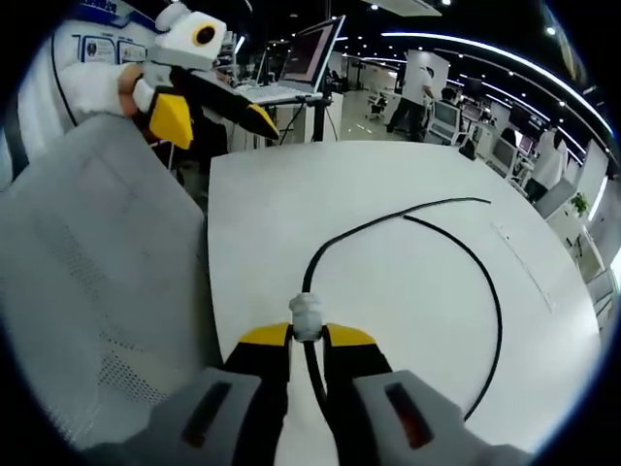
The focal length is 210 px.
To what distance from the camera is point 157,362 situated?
12.6 centimetres

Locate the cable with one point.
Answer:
[485,273]

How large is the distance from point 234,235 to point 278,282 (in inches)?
4.10

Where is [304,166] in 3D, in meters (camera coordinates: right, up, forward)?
(-0.014, 0.152, 0.441)

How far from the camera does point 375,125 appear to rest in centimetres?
346.5

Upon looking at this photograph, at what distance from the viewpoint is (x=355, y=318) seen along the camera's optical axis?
0.207 meters

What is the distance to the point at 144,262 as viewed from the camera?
0.164 meters

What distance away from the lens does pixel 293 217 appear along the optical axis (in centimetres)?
31.8

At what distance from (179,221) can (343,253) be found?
0.768ft

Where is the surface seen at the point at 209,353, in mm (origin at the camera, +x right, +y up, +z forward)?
(-119, -141, 190)

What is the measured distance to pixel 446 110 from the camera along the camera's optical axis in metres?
1.786

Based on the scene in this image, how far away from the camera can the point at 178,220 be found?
0.797ft

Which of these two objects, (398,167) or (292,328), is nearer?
(292,328)

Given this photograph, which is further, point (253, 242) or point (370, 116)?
point (370, 116)

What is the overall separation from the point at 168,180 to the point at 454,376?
1.485 ft

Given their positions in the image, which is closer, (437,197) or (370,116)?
(437,197)

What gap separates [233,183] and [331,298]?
0.299 m

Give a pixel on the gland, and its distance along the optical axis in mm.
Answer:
(306,315), 120 mm

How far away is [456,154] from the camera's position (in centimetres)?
68.9
